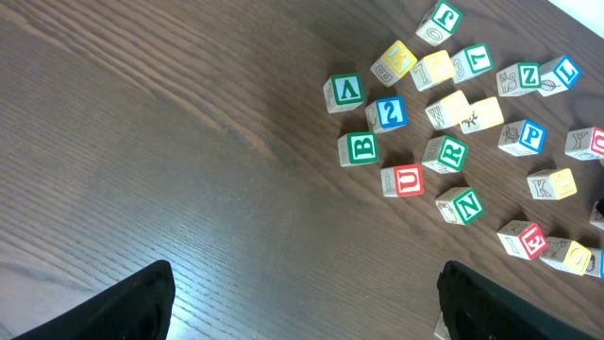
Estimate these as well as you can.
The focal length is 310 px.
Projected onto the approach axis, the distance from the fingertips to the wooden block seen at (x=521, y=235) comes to 8 in.
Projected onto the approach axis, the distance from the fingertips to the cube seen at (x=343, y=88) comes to 9 in.
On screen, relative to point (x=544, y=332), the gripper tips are higher.
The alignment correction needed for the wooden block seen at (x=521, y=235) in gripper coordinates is 9 in right and 5 in down.
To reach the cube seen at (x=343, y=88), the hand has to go right.
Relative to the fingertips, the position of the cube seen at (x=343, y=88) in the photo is higher.
